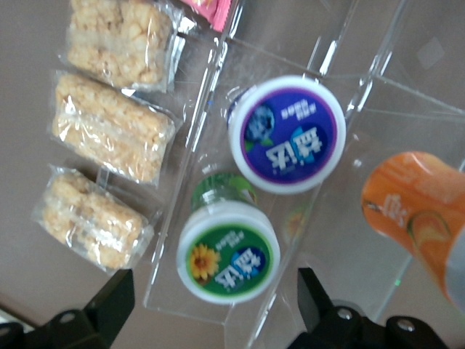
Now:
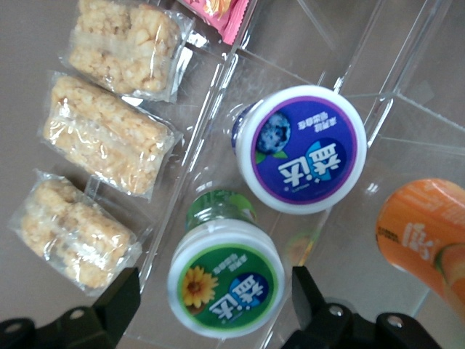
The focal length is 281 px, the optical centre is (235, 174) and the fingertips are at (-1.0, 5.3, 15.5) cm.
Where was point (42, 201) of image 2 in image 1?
[59, 194]
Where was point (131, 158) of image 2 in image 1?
[137, 148]
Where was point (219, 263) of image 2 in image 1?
[220, 240]
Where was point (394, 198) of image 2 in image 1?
[376, 173]
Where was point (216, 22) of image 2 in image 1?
[204, 10]
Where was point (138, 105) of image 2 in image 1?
[137, 96]
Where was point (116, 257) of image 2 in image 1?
[131, 239]
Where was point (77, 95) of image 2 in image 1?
[80, 92]
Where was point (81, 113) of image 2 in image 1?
[85, 109]
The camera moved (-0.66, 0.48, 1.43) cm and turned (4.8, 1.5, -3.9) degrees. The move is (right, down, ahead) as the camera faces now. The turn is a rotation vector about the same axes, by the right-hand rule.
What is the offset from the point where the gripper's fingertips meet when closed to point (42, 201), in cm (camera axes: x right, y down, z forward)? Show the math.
Same point in image 1: (59, 194)
Lens distortion: small
Without the rotation = (59, 194) rotated by (-4.8, -1.5, 3.9) degrees = (45, 206)
Parallax in y = 206 - 201 = 5 px, too small to triangulate
Depth: about 24.2 cm
Right of the camera: about -16.9 cm
Down from the camera: about 2.3 cm
From the fingertips = (right, down, depth) - fingertips = (-16.9, 2.3, 24.2) - (-1.0, 5.3, 15.5) = (-15.9, -3.0, 8.7) cm
Would closing now pinch that exact spot? no
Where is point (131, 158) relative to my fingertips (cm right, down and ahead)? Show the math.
Same point in image 1: (137, 148)
Lens distortion: small
Without the rotation = (137, 148) rotated by (-4.8, -1.5, 3.9) degrees = (130, 165)
Parallax in y = 165 - 158 = 7 px, too small to triangulate
Depth: about 22.3 cm
Right of the camera = (x - centre x) * depth / focal length = (131 - 235) * 22.3 / 281 = -8.3 cm
Down from the camera = (y - centre y) * depth / focal length = (158 - 174) * 22.3 / 281 = -1.3 cm
From the fingertips = (right, down, depth) - fingertips = (-8.3, -1.3, 22.3) - (-1.0, 5.3, 15.5) = (-7.3, -6.6, 6.8) cm
Would closing now pinch that exact spot? no
